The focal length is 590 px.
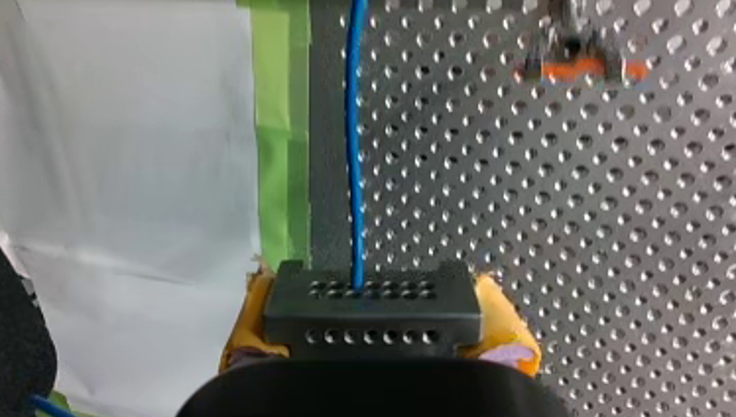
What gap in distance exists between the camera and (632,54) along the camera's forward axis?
0.337 meters

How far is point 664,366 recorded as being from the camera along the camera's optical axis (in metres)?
0.417

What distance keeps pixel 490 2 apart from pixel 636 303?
221mm

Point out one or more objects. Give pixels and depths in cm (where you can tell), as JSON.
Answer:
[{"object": "black perforated connector", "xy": [372, 297], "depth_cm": 11.6}, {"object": "cable", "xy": [355, 142]}]

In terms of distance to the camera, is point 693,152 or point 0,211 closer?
point 693,152

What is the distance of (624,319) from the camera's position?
1.343 ft

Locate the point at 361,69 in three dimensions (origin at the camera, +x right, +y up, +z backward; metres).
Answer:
(-0.004, 0.089, -0.383)

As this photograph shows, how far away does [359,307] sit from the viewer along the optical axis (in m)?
0.112

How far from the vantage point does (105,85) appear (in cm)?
45.0

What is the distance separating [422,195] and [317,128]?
0.281ft

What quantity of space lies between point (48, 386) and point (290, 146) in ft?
1.405

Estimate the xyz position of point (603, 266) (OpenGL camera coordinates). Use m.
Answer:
(0.156, -0.039, -0.396)

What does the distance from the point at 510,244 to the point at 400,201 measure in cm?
8.2

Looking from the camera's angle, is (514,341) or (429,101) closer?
(514,341)

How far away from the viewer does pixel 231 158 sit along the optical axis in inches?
17.42

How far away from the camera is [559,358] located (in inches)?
17.21

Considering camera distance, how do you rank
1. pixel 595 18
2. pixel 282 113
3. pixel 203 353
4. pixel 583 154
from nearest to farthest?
pixel 595 18 → pixel 583 154 → pixel 282 113 → pixel 203 353

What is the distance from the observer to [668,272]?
0.386 m
